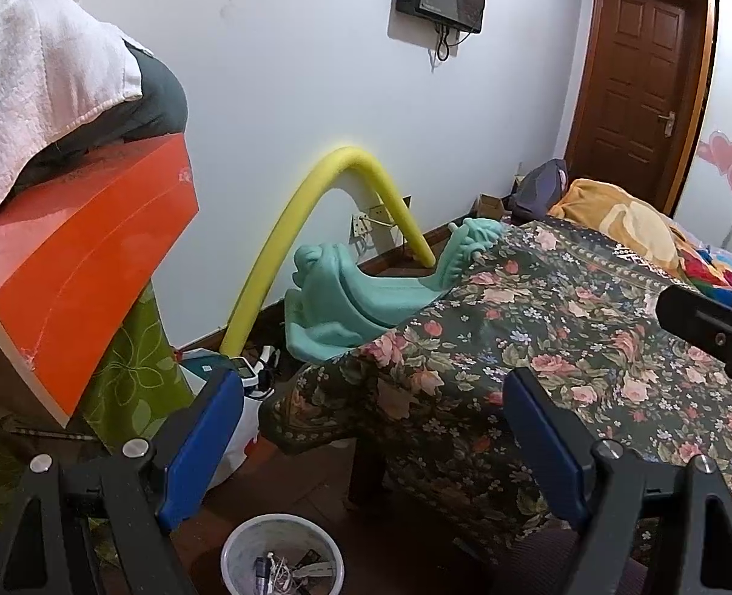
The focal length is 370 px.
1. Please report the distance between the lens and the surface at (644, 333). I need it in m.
approx. 0.498 m
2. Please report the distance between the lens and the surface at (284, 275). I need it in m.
approx. 1.057 m
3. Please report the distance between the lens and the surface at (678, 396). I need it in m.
approx. 0.399 m
